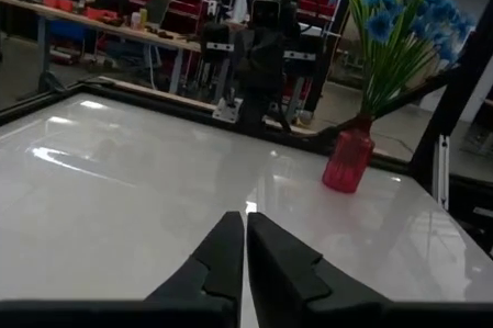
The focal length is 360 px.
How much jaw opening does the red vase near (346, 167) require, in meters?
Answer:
The red vase near (346, 167): about 0.06 m.
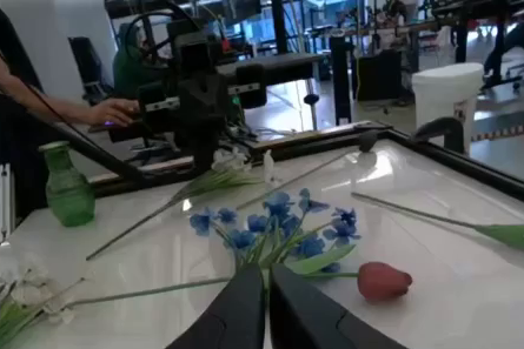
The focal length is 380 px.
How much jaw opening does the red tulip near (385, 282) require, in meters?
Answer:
The red tulip near (385, 282): about 0.04 m.
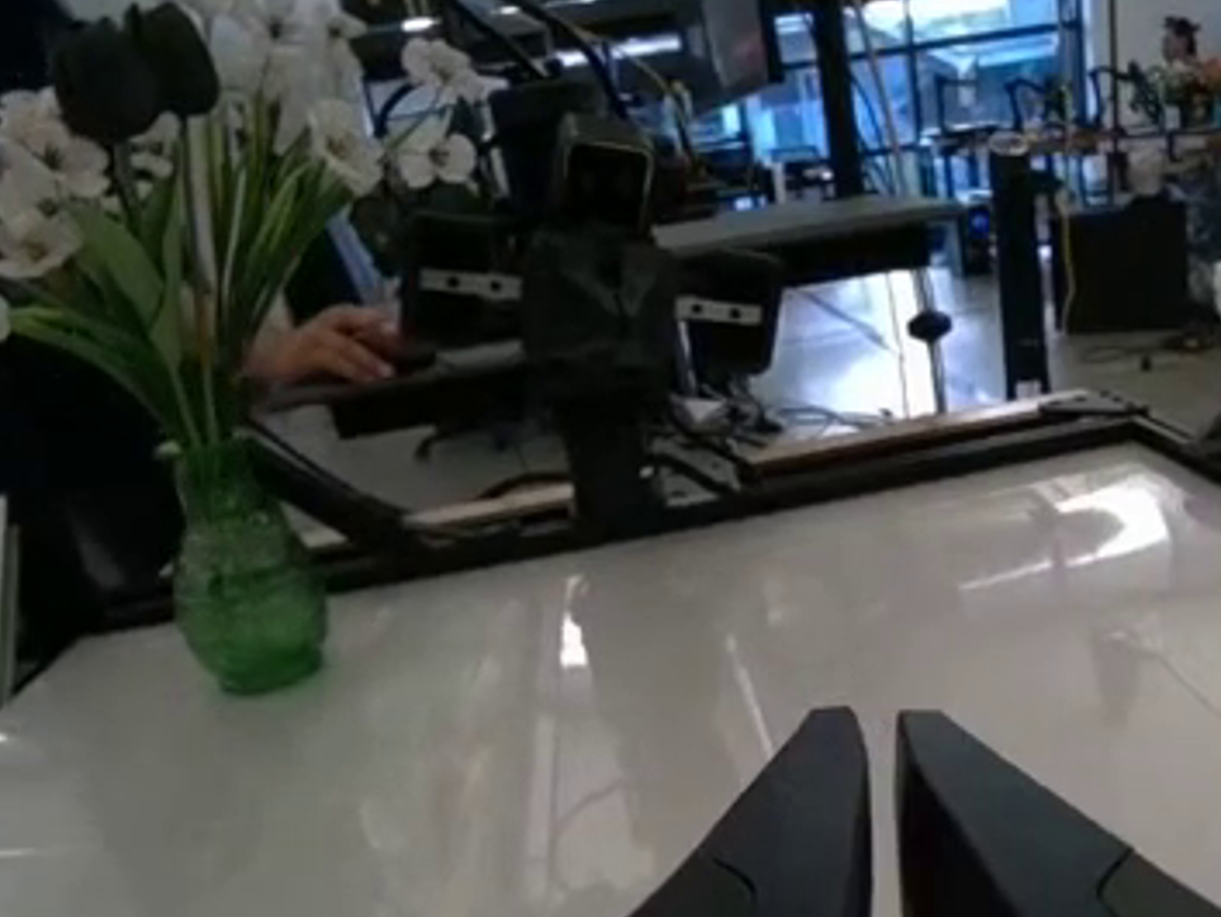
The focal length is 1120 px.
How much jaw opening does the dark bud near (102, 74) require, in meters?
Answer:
The dark bud near (102, 74): about 0.04 m.
